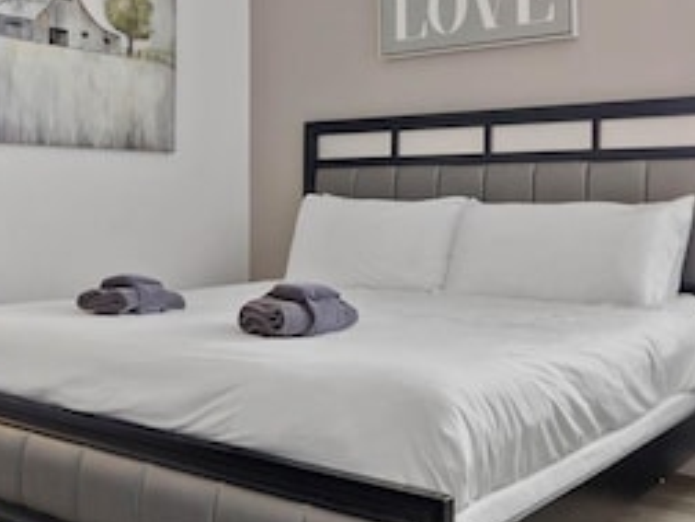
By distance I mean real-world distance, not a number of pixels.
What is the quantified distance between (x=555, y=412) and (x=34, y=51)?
2.80m

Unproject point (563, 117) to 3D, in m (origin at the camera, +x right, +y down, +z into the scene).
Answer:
(0.92, -0.62, 3.92)

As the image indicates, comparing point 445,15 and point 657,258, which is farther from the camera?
point 445,15

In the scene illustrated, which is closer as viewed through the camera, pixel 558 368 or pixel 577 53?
pixel 558 368

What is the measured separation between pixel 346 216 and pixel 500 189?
69 cm

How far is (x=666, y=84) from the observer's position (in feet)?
12.1

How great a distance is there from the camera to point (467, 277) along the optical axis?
11.8 ft

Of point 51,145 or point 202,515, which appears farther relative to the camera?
point 51,145

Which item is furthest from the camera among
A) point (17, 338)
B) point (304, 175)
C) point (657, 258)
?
point (304, 175)

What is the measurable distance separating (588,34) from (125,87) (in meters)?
2.13

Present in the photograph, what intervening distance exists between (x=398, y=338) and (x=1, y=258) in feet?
6.93

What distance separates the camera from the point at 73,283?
414 cm

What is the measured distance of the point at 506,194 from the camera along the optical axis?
4033 mm

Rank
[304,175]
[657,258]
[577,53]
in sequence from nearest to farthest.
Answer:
[657,258] < [577,53] < [304,175]

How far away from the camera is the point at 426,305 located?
329 cm

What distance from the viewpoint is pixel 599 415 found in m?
2.43

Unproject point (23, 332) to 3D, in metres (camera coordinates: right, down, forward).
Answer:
(-0.95, 0.21, 2.67)

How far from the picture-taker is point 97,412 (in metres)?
2.43

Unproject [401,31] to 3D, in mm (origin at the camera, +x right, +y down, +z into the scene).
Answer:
(258, -1114, 4403)

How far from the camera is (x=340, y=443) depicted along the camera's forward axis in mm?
1947

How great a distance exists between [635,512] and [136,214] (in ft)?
8.45

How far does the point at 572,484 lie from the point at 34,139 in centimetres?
271

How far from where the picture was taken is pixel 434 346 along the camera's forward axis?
2310 mm
